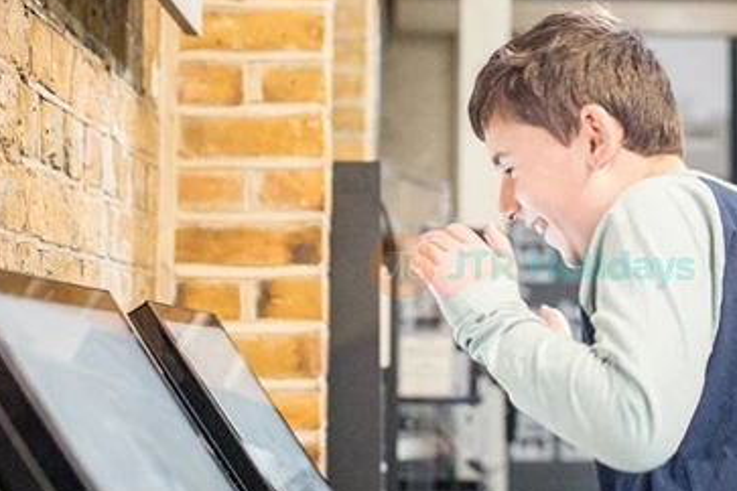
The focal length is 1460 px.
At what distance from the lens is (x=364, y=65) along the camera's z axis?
398cm

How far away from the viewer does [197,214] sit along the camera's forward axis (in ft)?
7.25

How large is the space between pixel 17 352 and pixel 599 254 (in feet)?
1.87

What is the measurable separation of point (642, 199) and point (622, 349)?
0.14 meters

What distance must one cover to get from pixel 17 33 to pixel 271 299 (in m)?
0.93

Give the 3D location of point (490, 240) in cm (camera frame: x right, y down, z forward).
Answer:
(11, 0, 134)

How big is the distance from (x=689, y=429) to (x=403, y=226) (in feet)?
9.13

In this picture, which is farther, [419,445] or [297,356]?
[419,445]

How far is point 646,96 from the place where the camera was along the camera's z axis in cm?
132

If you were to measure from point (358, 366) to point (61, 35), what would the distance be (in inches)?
39.6

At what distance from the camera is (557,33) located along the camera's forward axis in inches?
52.7

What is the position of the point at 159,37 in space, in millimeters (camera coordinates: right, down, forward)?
(-296, -297, 2131)

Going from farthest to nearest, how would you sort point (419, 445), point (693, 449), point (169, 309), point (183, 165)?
1. point (419, 445)
2. point (183, 165)
3. point (169, 309)
4. point (693, 449)

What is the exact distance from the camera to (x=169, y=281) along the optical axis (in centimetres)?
218

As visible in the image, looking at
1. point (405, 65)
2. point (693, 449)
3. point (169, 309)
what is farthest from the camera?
point (405, 65)

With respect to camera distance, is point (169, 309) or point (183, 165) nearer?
point (169, 309)

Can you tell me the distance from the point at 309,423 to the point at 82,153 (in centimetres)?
74

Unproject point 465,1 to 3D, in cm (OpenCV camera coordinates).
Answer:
(35, -87, 519)

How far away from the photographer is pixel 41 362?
33.7 inches

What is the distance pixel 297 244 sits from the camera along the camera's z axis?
2223mm

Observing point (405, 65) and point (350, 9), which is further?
point (405, 65)

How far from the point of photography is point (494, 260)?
1.32m

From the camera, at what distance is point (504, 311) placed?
128cm
